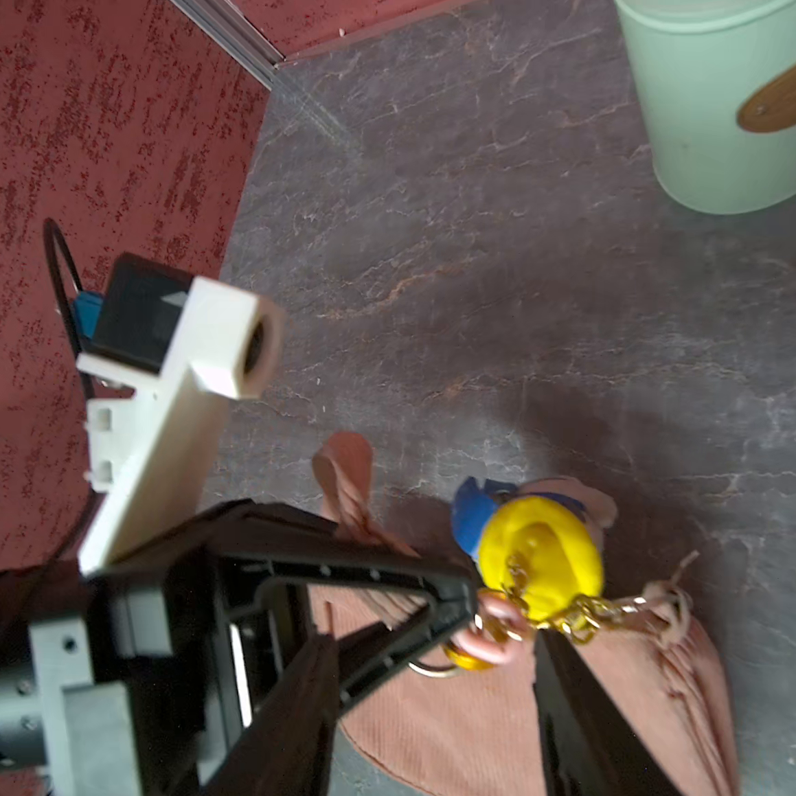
Question: Does aligning the hand with the bag at (491, 715) involve moving right?
1) Yes
2) No
Answer: 1)

Question: How much approach distance remains between the fingertips and the bag at (491, 715)?
1) 11.3 centimetres
2) 20.1 centimetres
Answer: 1)

